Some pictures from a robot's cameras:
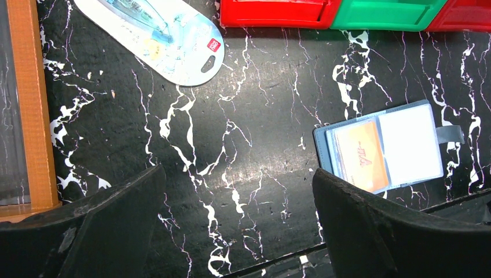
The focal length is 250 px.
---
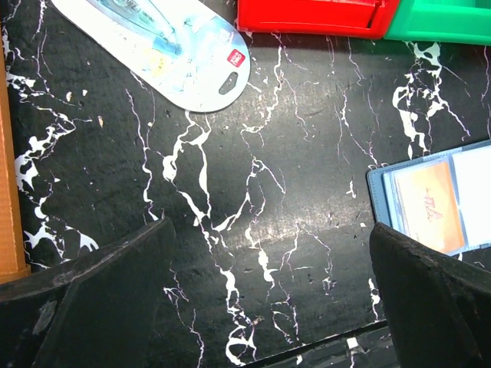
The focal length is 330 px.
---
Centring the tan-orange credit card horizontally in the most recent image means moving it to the left.
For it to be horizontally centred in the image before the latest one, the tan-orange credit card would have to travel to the left.
